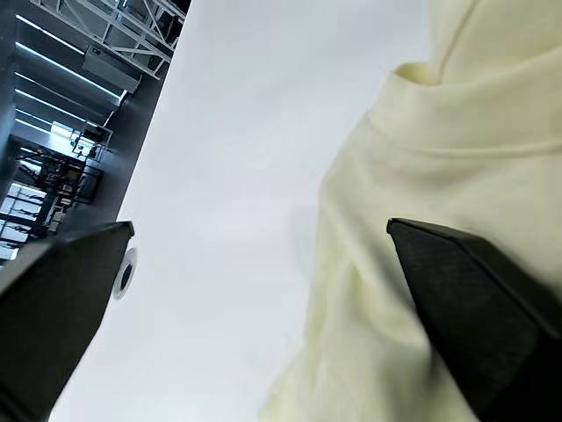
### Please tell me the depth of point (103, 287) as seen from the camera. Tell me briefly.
Estimated at 8.2 cm.

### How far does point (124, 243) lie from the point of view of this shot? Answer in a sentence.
It's roughly 9.4 cm from the lens.

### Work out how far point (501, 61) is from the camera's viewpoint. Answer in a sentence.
It's about 7.9 cm away.

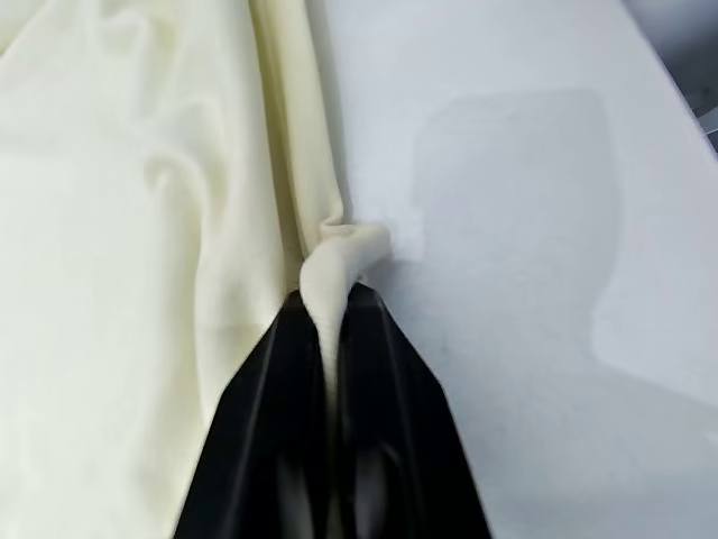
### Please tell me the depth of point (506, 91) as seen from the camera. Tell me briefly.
Estimated at 10.1 cm.

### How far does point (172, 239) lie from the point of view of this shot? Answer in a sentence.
It's roughly 10.3 cm from the lens.

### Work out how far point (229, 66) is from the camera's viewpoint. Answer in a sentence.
It's about 10.6 cm away.

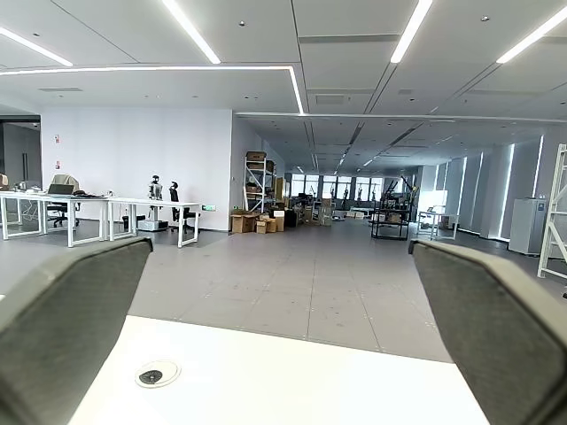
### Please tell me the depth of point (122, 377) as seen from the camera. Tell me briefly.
Estimated at 36.6 cm.

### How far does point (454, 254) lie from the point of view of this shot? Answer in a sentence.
It's roughly 7.6 cm from the lens.

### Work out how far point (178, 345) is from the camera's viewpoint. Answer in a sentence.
It's about 44.6 cm away.

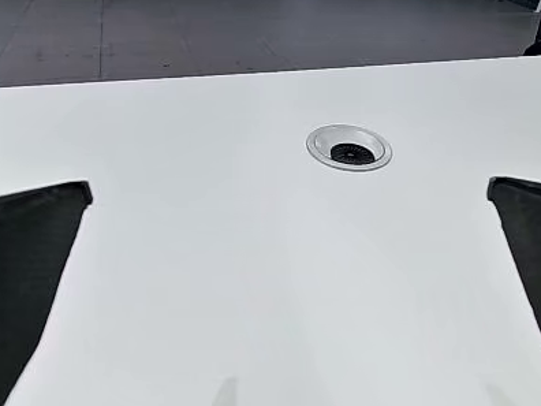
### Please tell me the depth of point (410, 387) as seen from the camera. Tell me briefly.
Estimated at 15.6 cm.

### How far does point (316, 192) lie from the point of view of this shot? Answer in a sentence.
It's roughly 25.8 cm from the lens.

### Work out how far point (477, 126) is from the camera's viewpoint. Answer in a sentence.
It's about 33.8 cm away.

